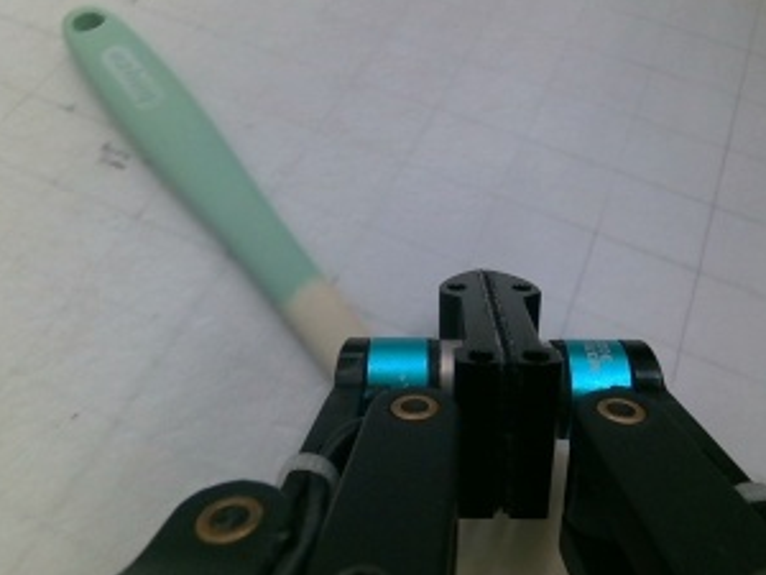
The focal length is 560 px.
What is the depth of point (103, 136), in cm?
13.5
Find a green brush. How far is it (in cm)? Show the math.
Position in the image: (190, 162)
Endpoints: (187, 203), (239, 161)
Size in the image = sqrt((239 - 187)^2 + (203 - 161)^2) = 67 px
Physical size: about 1.5 cm
Depth = focal length * physical size / size in the image = 560 * 1.5 / 67 = 12.5 cm
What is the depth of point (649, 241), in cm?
12.7
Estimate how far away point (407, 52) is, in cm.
15.2
